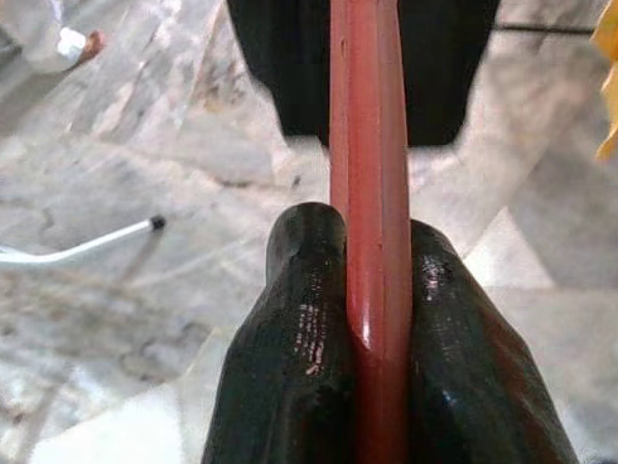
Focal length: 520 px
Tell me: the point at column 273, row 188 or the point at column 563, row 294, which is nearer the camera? point at column 563, row 294
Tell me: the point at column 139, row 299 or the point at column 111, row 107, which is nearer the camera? point at column 139, row 299
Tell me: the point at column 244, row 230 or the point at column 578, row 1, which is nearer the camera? point at column 244, row 230
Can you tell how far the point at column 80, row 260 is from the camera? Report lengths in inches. 40.4
